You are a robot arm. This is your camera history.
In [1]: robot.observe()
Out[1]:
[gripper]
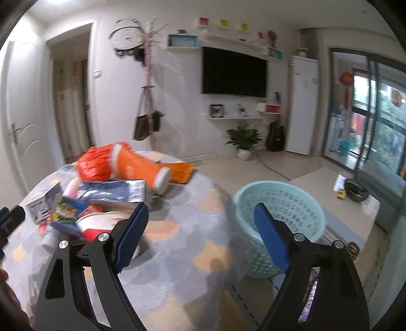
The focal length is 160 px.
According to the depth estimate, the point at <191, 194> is 0.3 m from the camera.
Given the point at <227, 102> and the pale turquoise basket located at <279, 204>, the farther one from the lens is the point at <227, 102>.
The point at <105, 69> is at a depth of 1.2 m.
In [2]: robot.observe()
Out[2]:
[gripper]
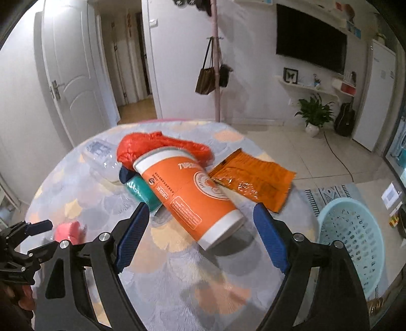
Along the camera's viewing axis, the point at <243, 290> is 0.1 m out.
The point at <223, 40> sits 1.2 m from the camera.
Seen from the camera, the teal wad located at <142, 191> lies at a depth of 0.2 m.
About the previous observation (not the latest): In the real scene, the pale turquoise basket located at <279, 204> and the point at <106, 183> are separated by 0.5 m, point to point.
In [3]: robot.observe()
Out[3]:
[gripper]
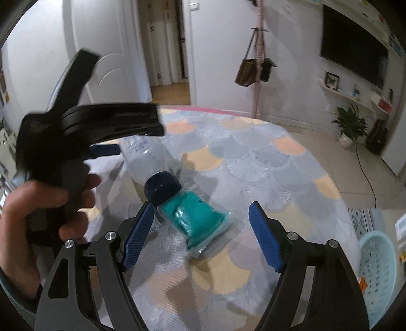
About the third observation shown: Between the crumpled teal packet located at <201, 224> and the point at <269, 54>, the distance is 1.6 m.
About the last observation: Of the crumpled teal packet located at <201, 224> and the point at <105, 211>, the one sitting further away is the point at <105, 211>.
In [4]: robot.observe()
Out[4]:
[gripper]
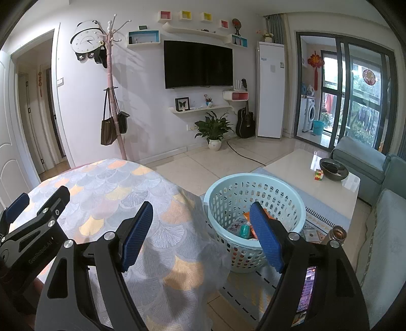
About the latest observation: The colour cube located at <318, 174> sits 0.8 m from the camera.
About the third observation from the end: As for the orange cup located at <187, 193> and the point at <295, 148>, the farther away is the point at <295, 148>.
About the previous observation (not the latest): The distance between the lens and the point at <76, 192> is 0.1 m.
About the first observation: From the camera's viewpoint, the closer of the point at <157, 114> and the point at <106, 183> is the point at <106, 183>.
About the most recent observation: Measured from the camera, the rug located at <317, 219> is 0.6 m away.
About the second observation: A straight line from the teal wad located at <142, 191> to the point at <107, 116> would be 2.1 m long.
